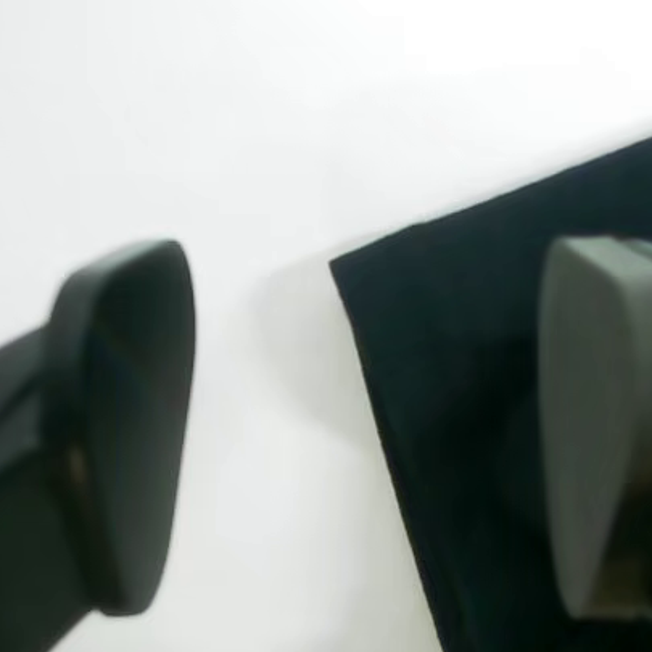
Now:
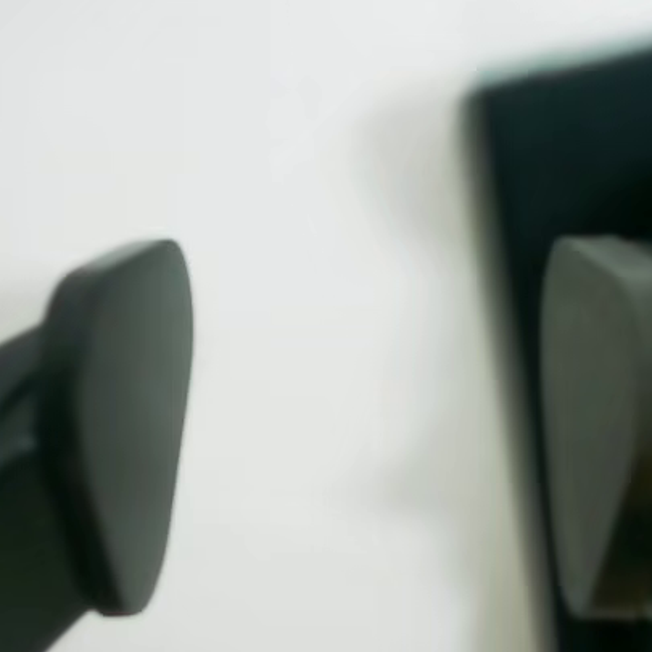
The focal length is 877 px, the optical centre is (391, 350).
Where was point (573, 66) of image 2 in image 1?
[434, 234]
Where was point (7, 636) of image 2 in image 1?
on the gripper
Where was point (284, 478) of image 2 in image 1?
out of view
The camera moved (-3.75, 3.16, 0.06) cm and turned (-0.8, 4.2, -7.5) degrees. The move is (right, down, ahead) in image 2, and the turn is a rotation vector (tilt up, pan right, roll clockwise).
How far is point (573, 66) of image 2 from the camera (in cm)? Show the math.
Match in image 1: (434, 234)
Lens distortion: small
Corrected for the turn = (434, 234) rotated by (0.8, -4.2, 7.5) degrees = (385, 224)
Parallax in x = 385 - 573 = -188 px
Pixels from centre = 385 - 391 = -6 px
Depth = (focal length * move right - pixels from centre * move ahead) / parallax = (877 * (-3.75) - (-6) * 0.06) / (-188) = (-3288.75 - (-0.36)) / (-188) = -3288.39 / (-188) = 17.5 cm
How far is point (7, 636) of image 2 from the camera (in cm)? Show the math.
Match in image 1: it moves with the camera, so can't triangulate
Estimated depth ≈ 8.3 cm
